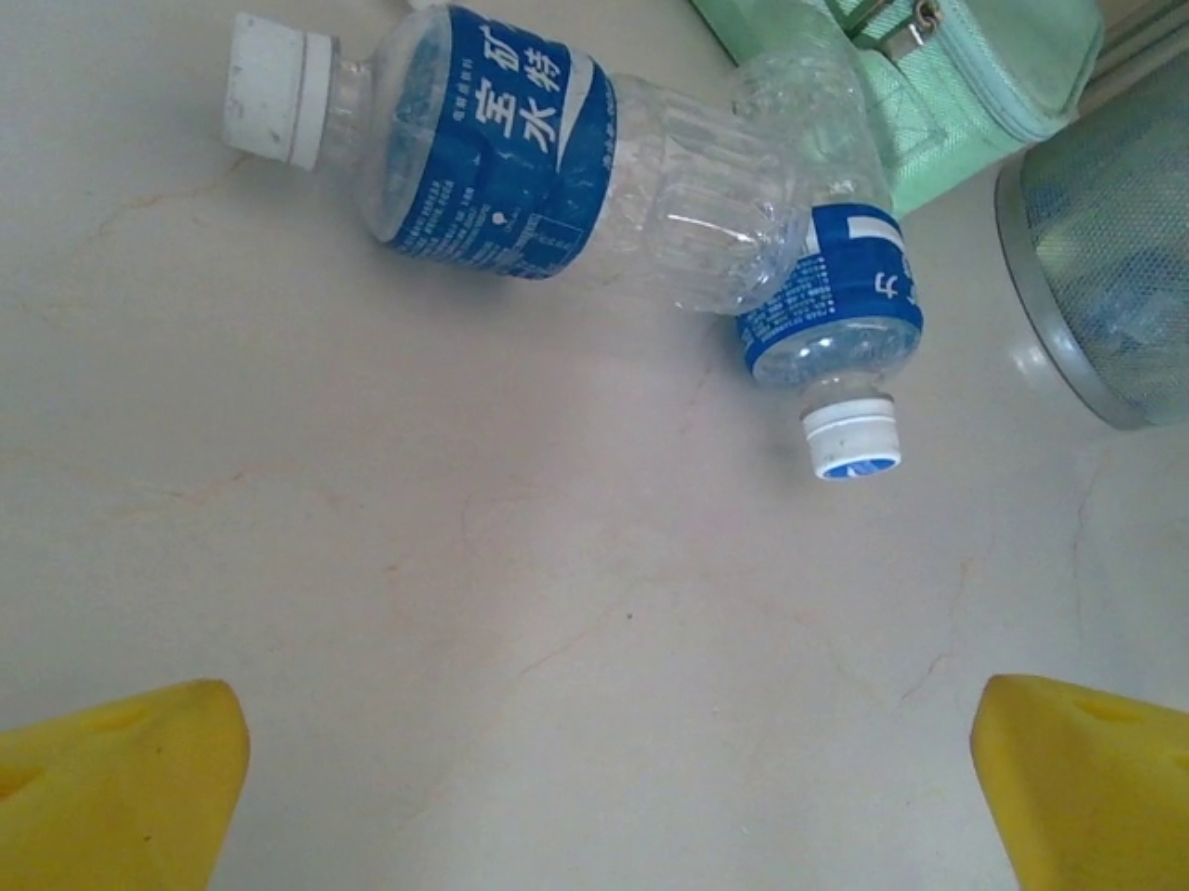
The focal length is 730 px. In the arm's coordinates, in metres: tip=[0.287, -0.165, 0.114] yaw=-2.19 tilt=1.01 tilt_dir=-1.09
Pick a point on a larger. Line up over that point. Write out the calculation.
Larger: pixel (541, 167)
Going straight down, the gripper lands at: (359, 735)
Gap right in the picture ≈ 0.010 m
Gap up in the picture ≈ 0.129 m
Picture right, in the arm's axes = (cos(yaw), sin(yaw)) = (cos(-2.19), sin(-2.19)) = (-0.580, -0.814)
Picture up, in the arm's axes = (-sin(yaw), cos(yaw)) = (0.814, -0.580)
Move = gap right × picture right + gap up × picture up = 0.010 × (-0.580, -0.814) + 0.129 × (0.814, -0.580) = (0.099, -0.083) m
New position = tip + move = (0.287, -0.165) + (0.099, -0.083) = (0.386, -0.248) m
Length of the move = √(0.099² + (-0.083)²) = 0.129 m
Lined up before the move (within 0.02 m)? 0.129 ≥ 0.02, so no
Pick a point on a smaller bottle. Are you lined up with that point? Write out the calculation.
Smaller bottle: pixel (836, 299)
Going straight down, the gripper lands at: (359, 735)
Gap right in the picture ≈ 0.123 m
Gap up in the picture ≈ 0.133 m
Picture right, in the arm's axes = (cos(yaw), sin(yaw)) = (cos(-2.19), sin(-2.19)) = (-0.580, -0.814)
Picture up, in the arm's axes = (-sin(yaw), cos(yaw)) = (0.814, -0.580)
Move = gap right × picture right + gap up × picture up = 0.123 × (-0.580, -0.814) + 0.133 × (0.814, -0.580) = (0.037, -0.177) m
New position = tip + move = (0.287, -0.165) + (0.037, -0.177) = (0.324, -0.342) m
Length of the move = √(0.037² + (-0.177)²) = 0.181 m
Lined up (within 0.02 m)? 0.181 ≥ 0.02, so no
